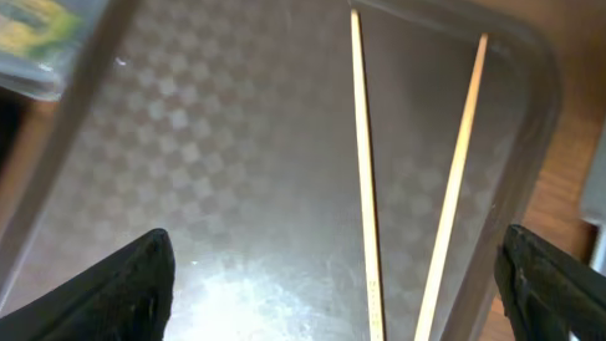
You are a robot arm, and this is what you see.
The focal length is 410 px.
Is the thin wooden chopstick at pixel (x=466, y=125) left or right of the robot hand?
Right.
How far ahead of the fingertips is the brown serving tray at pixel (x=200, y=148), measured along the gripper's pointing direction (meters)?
Roughly 0.165m.
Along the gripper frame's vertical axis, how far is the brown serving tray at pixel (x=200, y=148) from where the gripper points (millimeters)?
62mm down.
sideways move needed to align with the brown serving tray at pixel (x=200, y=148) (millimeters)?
87mm to the left.
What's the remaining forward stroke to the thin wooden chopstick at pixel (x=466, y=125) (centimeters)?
Roughly 15.5cm.
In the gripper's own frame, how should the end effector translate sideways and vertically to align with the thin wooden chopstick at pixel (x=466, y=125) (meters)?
0.085m to the right; 0.039m down.
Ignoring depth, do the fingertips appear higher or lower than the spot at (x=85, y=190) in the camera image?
Lower.
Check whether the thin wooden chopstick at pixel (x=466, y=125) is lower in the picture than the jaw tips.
No.
